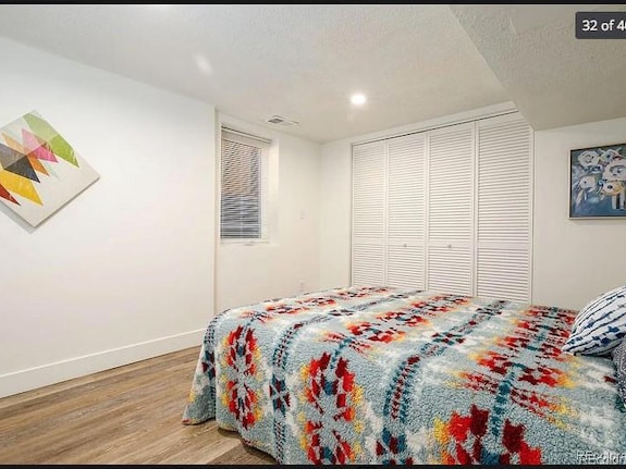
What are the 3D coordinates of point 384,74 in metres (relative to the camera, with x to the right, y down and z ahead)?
(0.55, -1.23, 2.72)

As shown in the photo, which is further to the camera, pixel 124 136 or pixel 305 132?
pixel 305 132

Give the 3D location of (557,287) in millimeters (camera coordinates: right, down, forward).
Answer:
(2135, 466, 3149)

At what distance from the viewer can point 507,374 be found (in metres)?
1.19

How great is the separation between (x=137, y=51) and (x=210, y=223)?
1576 mm

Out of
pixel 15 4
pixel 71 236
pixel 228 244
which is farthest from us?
pixel 228 244

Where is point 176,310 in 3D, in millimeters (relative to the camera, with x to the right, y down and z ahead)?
(-1247, 696, 3173)

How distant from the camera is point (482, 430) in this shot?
1.03 m

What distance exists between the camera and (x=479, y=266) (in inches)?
140

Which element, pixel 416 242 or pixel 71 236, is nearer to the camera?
pixel 71 236

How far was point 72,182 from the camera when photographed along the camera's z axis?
251 centimetres

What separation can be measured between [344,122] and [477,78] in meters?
1.43

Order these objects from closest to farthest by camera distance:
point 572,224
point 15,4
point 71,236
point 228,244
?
point 15,4, point 71,236, point 572,224, point 228,244

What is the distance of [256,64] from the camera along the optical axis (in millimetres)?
2561

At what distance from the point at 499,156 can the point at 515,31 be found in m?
2.07

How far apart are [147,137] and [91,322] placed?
156cm

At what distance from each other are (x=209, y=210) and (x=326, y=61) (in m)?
1.75

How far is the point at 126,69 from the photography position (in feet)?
8.66

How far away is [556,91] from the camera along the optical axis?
2254 mm

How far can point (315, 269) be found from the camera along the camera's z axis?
4734 millimetres

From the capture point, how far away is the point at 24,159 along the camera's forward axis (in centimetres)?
230

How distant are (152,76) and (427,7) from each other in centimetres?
207

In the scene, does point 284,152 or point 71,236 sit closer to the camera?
point 71,236
